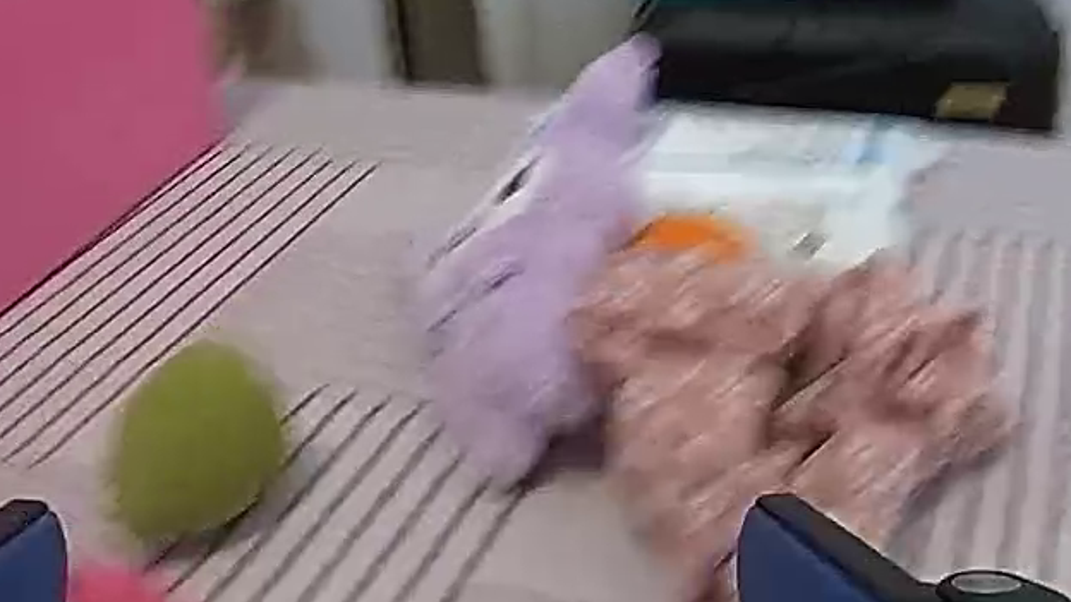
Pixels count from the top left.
Is the green fruit at (198, 455) thinner than 1 inch across?
Nope

Assuming the green fruit at (198, 455) stays put, should the purple plush toy be carried down or up in the picture to reach it?
Down

Without touching the camera, which way should the green fruit at (198, 455) be moved sideways so that it's centred horizontally in the frame?
Right

Relative to the green fruit at (198, 455), tell me if the purple plush toy is right or left in the image.
Right

